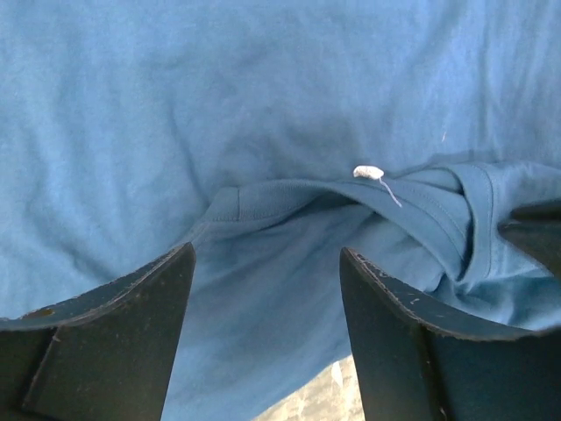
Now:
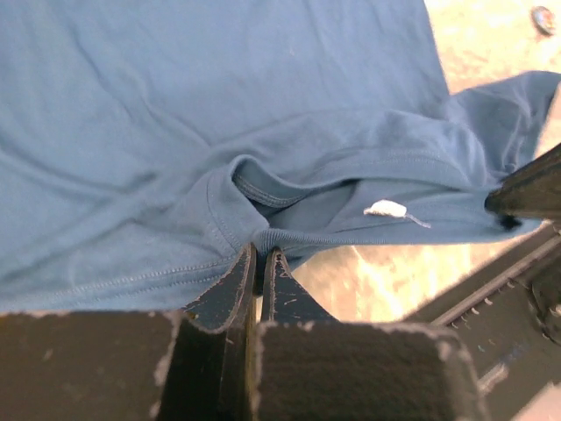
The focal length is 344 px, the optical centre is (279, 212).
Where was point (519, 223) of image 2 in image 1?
moved
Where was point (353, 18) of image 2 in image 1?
[538, 85]
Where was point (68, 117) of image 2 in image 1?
[152, 221]
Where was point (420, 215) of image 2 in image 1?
moved
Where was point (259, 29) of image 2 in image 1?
[408, 101]
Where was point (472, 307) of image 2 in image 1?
out of view
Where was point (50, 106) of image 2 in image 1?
[132, 205]
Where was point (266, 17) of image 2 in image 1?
[422, 82]
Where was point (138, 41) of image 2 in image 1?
[249, 117]
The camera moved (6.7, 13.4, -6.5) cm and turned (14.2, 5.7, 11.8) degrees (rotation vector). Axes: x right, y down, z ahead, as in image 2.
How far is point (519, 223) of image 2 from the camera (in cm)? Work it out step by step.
In image 1: it moved, so can't triangulate
Depth by eye ≈ 19.9 cm
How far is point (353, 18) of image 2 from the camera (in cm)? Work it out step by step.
In image 1: (538, 85)
Lens distortion: small
Corrected for the turn = (538, 85) rotated by (-14.2, -5.7, -11.8) degrees = (454, 140)
Parallax in y = 140 - 18 = 122 px
Pixels from centre = 140 - 212 = -72 px
Depth = (focal length · move down - pixels from centre · move ahead) / parallax = (344 · 13.4 - (-72) · (-6.5)) / 122 = (4609.6 - 468) / 122 = 4141.6 / 122 = 33.9 cm
